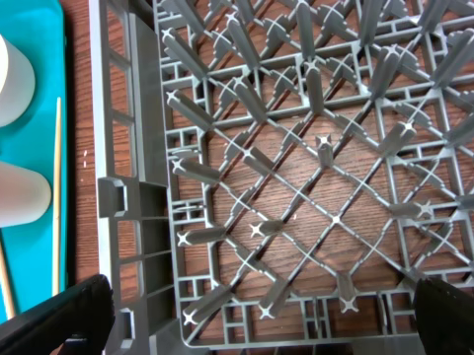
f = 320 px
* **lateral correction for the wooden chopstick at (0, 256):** left
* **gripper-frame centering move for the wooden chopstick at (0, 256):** 28.9 centimeters to the left, 15.3 centimeters down
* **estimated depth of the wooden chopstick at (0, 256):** 34.6 centimeters
